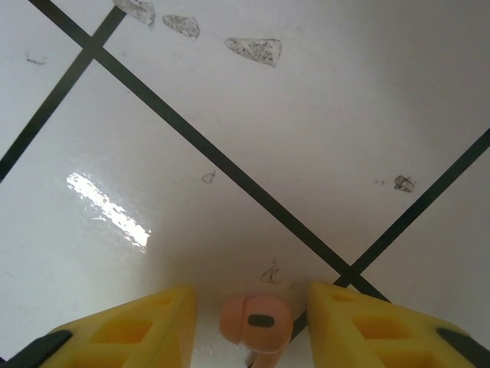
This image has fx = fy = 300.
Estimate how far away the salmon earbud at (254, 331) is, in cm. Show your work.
True size ≈ 2.1 cm
Endpoints: (220, 331), (292, 331)
Apparent size = 292 - 220 = 72 px
Distance = focal length * true size / apparent size = 300 * 2.1 / 72 = 8.8 cm
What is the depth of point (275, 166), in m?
0.087
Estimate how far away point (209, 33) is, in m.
0.082
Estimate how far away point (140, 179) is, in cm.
8.9
